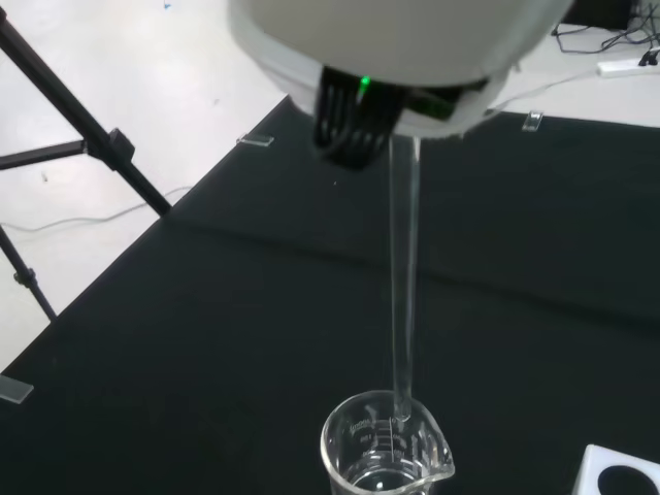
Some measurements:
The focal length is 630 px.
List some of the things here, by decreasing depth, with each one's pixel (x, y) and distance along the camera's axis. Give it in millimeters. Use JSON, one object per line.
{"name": "white power strip", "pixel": [626, 67], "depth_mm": 2408}
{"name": "black tripod", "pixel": [112, 149], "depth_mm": 675}
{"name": "glass beaker", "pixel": [365, 450], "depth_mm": 404}
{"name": "white holder with hole", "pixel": [597, 460], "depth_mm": 346}

